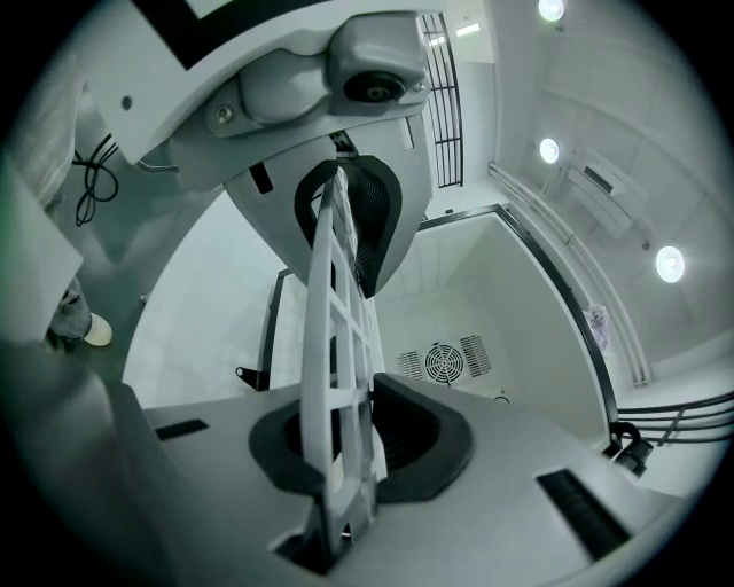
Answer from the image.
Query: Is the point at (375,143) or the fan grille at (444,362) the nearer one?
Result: The point at (375,143) is nearer the lens.
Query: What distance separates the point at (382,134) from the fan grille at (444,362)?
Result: roughly 38.2 cm
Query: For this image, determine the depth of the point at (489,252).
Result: Roughly 28.8 cm from the viewpoint.
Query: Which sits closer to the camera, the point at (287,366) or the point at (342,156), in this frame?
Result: It looks like the point at (342,156) is nearer.
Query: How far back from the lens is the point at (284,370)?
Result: About 24.1 cm.
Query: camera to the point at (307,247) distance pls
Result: Approximately 8.5 cm.
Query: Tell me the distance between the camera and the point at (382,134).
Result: Estimated at 6.4 cm.
